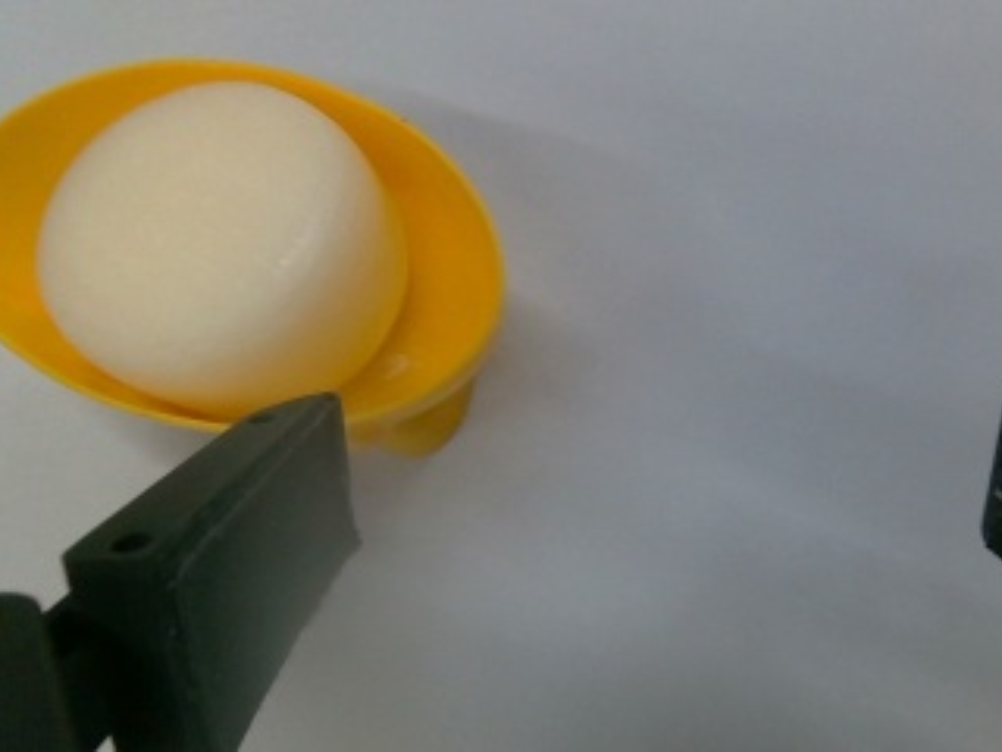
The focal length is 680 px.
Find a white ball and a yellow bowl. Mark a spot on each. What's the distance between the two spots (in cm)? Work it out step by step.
White ball: pixel (223, 258), depth ≈ 12.3 cm
Yellow bowl: pixel (408, 396), depth ≈ 13.4 cm
Gap in the image plane ≈ 4.0 cm
Depth gap = 13.4 - 12.3 = 1.1 cm
Distance = √(gap in the image plane² + depth gap²) = √(4.0² + 1.1²) = 4.1 cm
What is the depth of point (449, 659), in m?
0.16
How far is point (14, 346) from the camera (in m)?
0.13
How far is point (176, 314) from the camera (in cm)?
12.2
